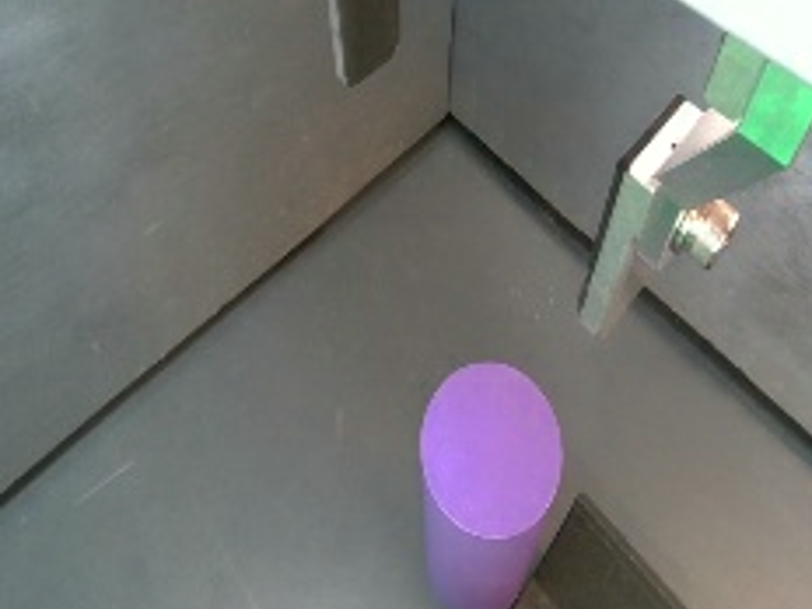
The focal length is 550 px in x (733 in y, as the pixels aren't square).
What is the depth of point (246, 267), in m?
0.34
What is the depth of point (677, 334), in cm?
33.2
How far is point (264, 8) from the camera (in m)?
0.33
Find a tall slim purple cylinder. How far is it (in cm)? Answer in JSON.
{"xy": [491, 442], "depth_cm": 19.2}
